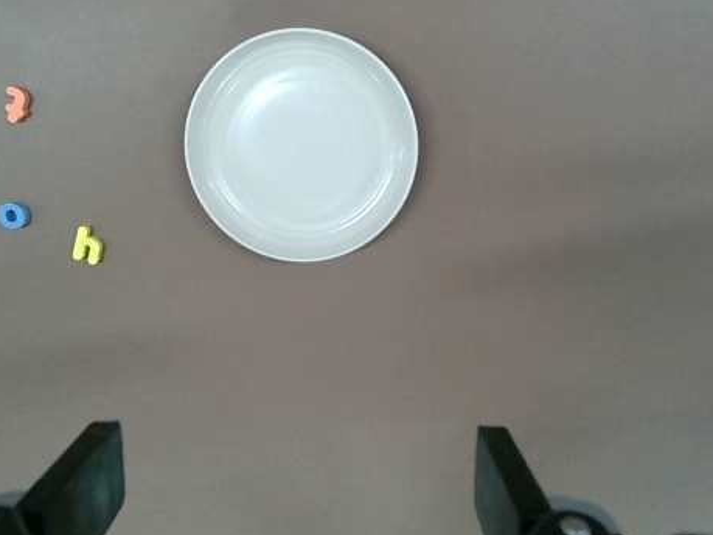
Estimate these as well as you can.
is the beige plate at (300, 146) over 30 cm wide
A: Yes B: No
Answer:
B
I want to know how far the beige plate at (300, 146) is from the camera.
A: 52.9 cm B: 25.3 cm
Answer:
A
